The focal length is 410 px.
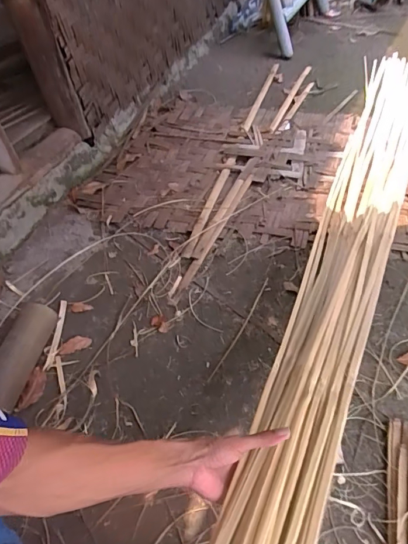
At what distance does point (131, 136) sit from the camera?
149.7 centimetres

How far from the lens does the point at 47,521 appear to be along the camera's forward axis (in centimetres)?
65.6

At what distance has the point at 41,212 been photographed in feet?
4.020

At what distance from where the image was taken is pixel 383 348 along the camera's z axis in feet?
2.877

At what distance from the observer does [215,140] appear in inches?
57.81

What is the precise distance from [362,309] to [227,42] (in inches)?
65.56

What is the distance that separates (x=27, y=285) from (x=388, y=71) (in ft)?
5.277

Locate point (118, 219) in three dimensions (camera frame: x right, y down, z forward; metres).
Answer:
(-0.255, -0.152, 1.218)

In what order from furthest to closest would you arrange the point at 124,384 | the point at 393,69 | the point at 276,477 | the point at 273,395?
the point at 393,69 → the point at 124,384 → the point at 273,395 → the point at 276,477

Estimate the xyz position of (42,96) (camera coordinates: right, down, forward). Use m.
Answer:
(-0.496, -0.533, 1.285)

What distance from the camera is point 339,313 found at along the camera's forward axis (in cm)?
77.3

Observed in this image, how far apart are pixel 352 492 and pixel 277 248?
0.614 meters

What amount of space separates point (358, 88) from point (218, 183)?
0.800m

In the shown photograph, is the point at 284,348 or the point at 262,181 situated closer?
the point at 284,348

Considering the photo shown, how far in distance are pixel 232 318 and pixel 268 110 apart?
0.937 m

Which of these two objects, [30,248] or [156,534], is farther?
[30,248]

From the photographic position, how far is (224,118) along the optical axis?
60.85 inches

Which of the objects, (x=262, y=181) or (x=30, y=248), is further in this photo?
(x=262, y=181)

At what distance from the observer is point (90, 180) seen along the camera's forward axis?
1.344 m

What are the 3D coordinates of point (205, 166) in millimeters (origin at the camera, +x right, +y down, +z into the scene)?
(3, -339, 1365)

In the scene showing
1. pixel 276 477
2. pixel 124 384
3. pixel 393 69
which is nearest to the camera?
pixel 276 477

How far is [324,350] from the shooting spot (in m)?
0.684

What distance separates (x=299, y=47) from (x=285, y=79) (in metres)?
0.375
